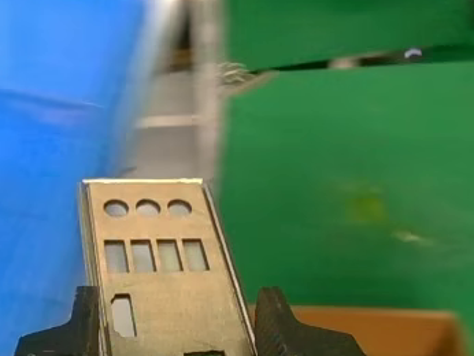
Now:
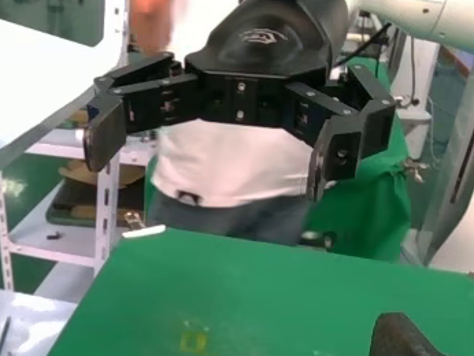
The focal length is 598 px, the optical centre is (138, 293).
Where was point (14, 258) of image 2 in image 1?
hidden
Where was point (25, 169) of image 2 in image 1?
hidden
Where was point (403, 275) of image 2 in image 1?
out of view
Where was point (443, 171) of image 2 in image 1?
out of view
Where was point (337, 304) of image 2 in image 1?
out of view
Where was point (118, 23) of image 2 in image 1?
out of view
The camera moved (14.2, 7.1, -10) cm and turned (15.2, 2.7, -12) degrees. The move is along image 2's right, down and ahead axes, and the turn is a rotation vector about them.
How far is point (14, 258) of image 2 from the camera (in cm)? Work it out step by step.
In image 1: hidden, so can't triangulate
Estimated depth ≈ 224.1 cm
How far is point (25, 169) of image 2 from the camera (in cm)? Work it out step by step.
In image 1: hidden, so can't triangulate
Estimated depth ≈ 274.9 cm
